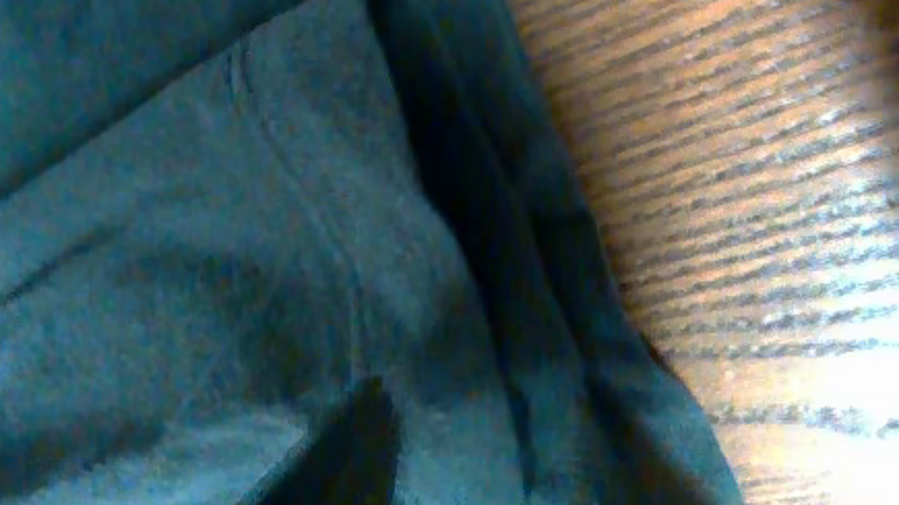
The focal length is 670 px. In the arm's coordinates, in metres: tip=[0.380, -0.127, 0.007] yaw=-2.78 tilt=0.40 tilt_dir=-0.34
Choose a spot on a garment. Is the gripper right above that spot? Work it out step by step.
Garment: at (222, 305)
Where the gripper would land: (505, 368)
Gap right in the picture ≈ -0.054 m
Gap up in the picture ≈ 0.003 m
Picture right, in the arm's axes = (cos(yaw), sin(yaw)) = (cos(-2.78), sin(-2.78)) = (-0.935, -0.354)
Picture up, in the arm's axes = (-sin(yaw), cos(yaw)) = (0.354, -0.935)
Move = gap right × picture right + gap up × picture up = -0.054 × (-0.935, -0.354) + 0.003 × (0.354, -0.935) = (0.052, 0.016) m
New position = tip + move = (0.380, -0.127) + (0.052, 0.016) = (0.432, -0.111) m
Length of the move = √(0.052² + 0.016²) = 0.054 m
Lined up (within 0.02 m)? 0.054 ≥ 0.02, so no
